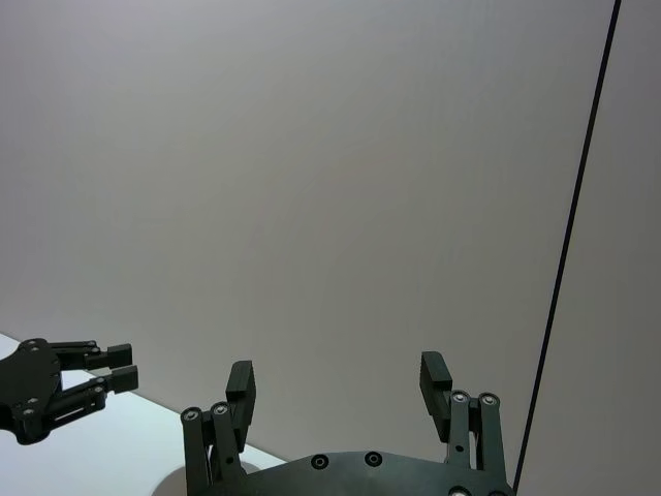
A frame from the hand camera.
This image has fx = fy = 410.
From where this photo was taken, how far away is point (339, 191)? A rough figure will do. Say it as you would aloud. Forty-two centimetres
Is point (584, 377) more distant from the camera than 20 centimetres? Reply YES or NO. YES
Point (288, 233) is it farther from camera than point (572, 118)? Reply YES or NO. YES
Distance, point (288, 233) to point (339, 191)? A rough figure will do. Say it as you would aloud. Eight centimetres
What is the depth value of point (258, 197)? A rough figure will do. Say it as you would aloud. Forty-seven centimetres
From this vantage point, how far off is point (492, 358)? A rough figure will do. Say it as you would aloud. Thirty-seven centimetres
Looking at this photo, what's the depth of point (42, 393)? A rough figure will do. Say it as you would aloud. Twenty-eight centimetres
Distance, point (492, 358) to point (258, 197)? A rough figure will do. Say it as you would aloud. Thirty centimetres
